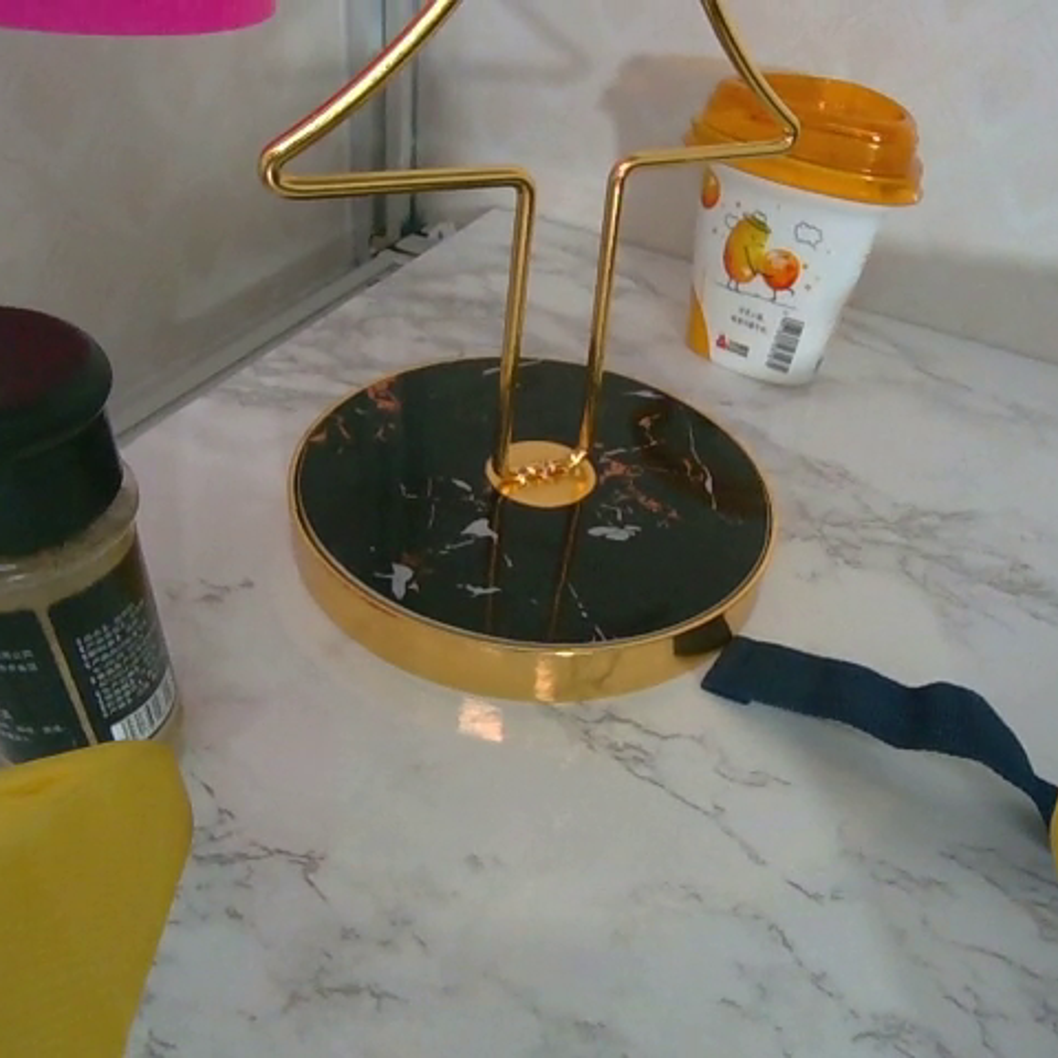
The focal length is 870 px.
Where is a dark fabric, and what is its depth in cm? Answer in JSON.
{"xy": [940, 717], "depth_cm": 22.6}
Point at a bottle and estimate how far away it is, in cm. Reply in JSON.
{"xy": [29, 583], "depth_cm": 14.5}
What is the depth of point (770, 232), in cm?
34.6
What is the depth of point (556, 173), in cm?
49.6
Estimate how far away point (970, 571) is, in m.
0.306
